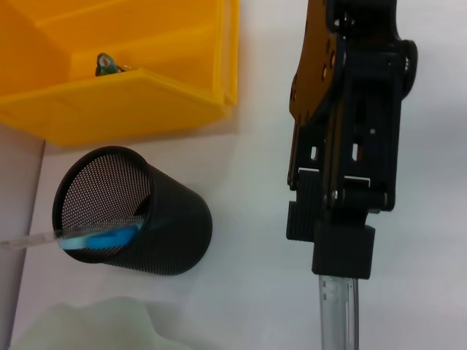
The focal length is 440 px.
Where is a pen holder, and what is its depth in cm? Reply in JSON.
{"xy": [111, 185], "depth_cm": 35.8}
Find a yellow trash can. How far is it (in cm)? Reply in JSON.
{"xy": [179, 44], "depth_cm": 46.0}
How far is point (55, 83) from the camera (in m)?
0.476
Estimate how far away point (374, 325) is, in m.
0.319
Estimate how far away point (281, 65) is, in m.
0.411
